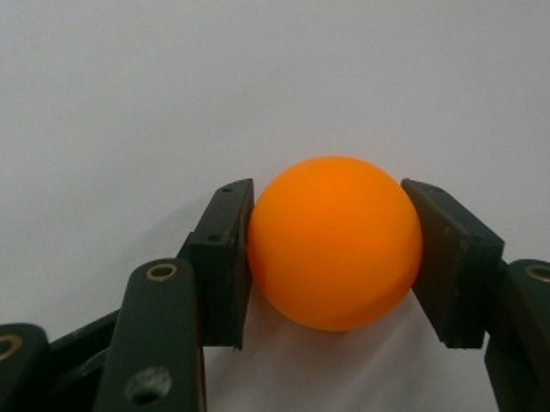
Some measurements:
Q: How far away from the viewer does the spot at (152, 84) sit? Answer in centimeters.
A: 14.0cm
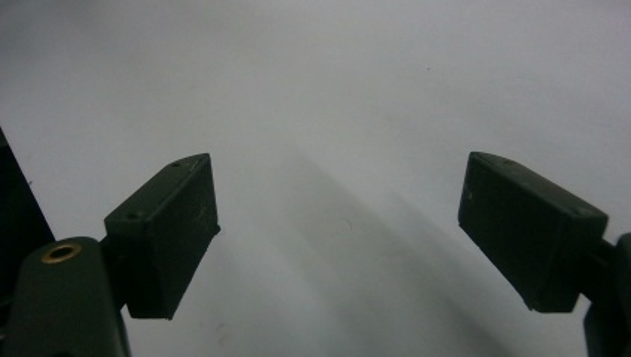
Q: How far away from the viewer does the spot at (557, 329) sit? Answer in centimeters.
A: 10.1cm
